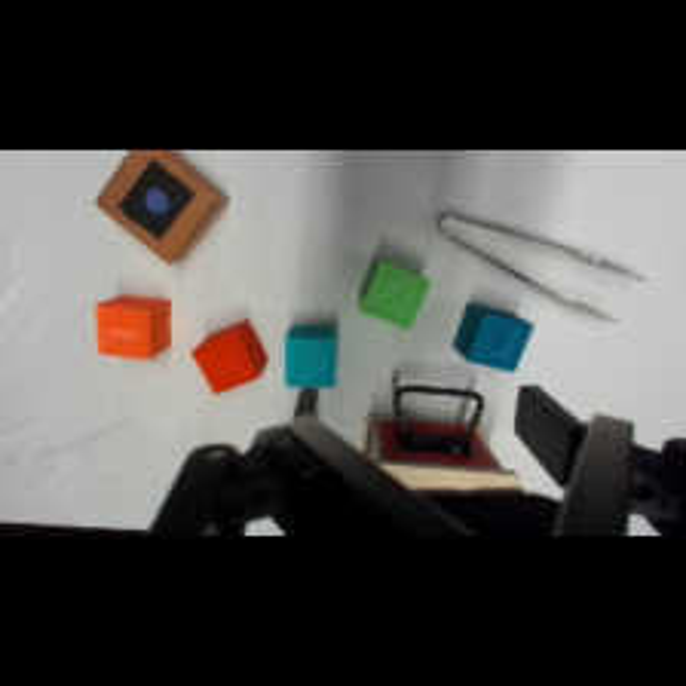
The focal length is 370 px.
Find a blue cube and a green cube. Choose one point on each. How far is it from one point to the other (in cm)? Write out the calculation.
Blue cube: pixel (491, 335), depth ≈ 39.0 cm
Green cube: pixel (393, 289), depth ≈ 37.7 cm
Offset across the image ≈ 11.5 cm
Depth offset = 39.0 - 37.7 = 1.3 cm
Distance = √(offset across the image² + depth offset²) = √(11.5² + 1.3²) = 11.6 cm
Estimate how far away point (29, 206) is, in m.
0.393
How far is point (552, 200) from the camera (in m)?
0.399
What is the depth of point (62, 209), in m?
0.395
